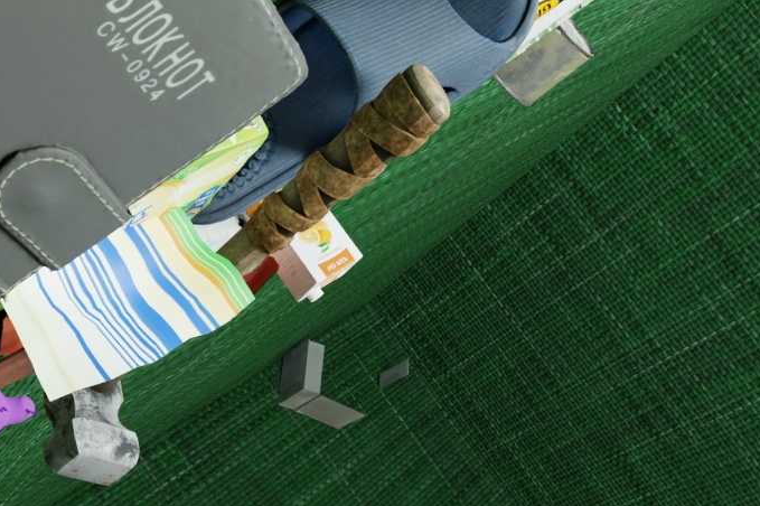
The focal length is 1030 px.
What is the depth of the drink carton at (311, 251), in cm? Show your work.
Edges: (284, 285), (349, 236)
Real span ≈ 7.2 cm
Apparent span = √((349 − 284)² + (285 − 236)²) = 81 px
Depth = focal length × real span / apparent span = 1030 × 7.2 / 81 = 91.6 cm
